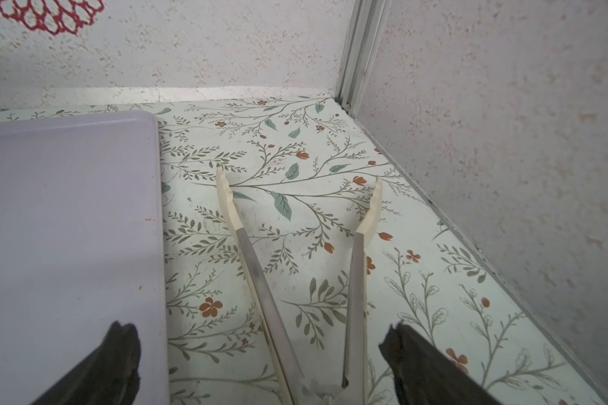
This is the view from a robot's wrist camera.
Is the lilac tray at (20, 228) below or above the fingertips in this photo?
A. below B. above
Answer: B.
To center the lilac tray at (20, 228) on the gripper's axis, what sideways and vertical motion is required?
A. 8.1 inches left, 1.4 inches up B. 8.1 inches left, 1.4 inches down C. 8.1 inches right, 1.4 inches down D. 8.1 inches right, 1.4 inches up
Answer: B.
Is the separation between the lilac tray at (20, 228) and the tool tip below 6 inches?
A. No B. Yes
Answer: A.
